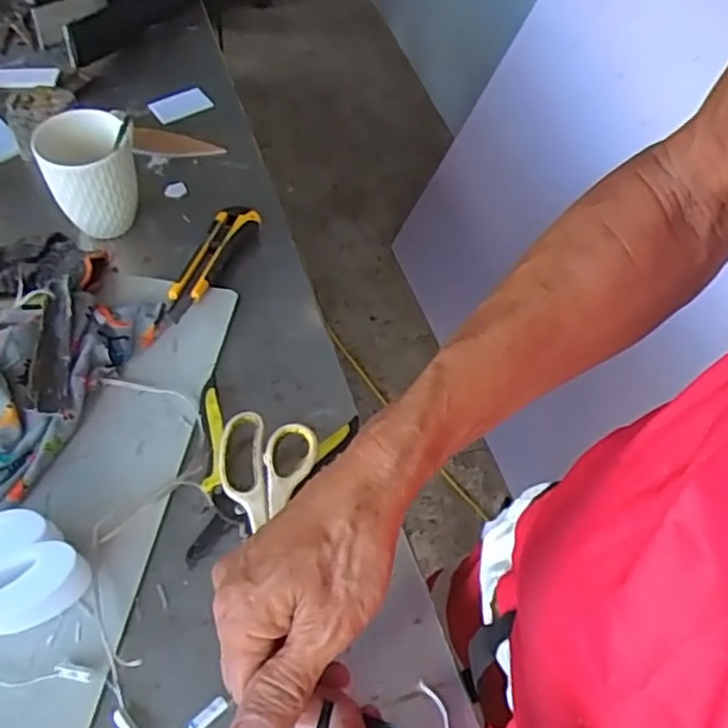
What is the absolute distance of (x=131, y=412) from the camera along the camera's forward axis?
1.897 feet

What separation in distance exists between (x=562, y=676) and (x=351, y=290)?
4.584 feet

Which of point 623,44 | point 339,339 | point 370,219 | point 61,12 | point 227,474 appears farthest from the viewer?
point 370,219

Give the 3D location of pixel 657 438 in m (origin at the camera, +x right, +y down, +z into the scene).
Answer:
(0.137, 0.035, 0.319)

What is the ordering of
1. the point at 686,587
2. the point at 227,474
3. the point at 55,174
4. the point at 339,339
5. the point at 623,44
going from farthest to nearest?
the point at 339,339 → the point at 623,44 → the point at 55,174 → the point at 227,474 → the point at 686,587

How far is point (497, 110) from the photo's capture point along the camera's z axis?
138.3 centimetres

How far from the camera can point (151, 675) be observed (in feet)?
1.54

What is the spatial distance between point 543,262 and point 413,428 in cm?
11.3

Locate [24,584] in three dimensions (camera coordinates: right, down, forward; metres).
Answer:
(-0.225, 0.147, 0.454)

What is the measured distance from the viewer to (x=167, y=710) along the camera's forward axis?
0.46m

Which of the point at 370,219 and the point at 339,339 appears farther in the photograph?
the point at 370,219

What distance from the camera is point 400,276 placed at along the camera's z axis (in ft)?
5.52

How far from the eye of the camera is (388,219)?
1775 millimetres

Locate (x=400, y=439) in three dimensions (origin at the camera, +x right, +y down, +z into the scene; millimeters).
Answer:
(16, 33, 303)

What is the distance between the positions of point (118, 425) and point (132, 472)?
1.85 inches

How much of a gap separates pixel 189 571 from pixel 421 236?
1233 mm

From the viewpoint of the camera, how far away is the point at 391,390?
151.2 cm

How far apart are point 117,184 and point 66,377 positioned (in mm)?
194

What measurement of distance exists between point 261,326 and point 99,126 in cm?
24.2

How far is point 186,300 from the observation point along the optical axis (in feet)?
2.04

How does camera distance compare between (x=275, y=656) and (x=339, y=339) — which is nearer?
(x=275, y=656)

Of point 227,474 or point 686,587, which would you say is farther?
point 227,474

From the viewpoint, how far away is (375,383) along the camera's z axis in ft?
4.96
